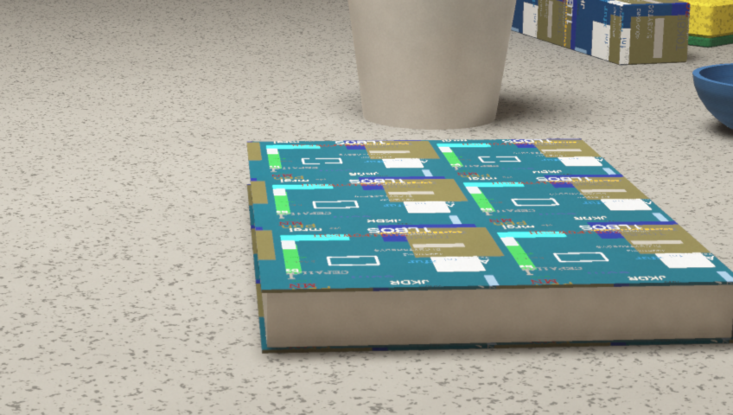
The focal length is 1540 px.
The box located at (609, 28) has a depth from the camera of 904 mm.
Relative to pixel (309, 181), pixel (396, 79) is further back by 177 mm.
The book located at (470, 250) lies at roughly 442 mm from the camera.
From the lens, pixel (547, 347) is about 415 mm away.
